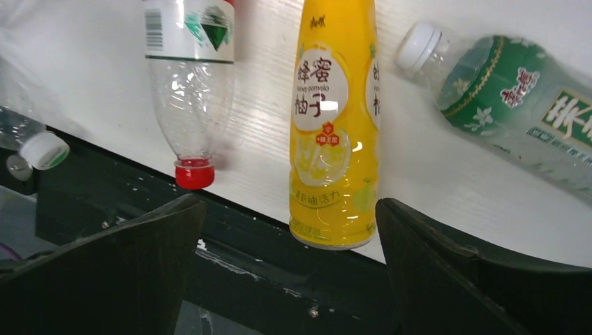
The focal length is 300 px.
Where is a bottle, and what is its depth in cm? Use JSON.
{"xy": [190, 24], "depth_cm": 19.4}
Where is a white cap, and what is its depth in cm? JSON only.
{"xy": [44, 150], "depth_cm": 26.9}
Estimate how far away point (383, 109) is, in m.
0.25
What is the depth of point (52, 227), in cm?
34.2
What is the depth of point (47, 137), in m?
0.27
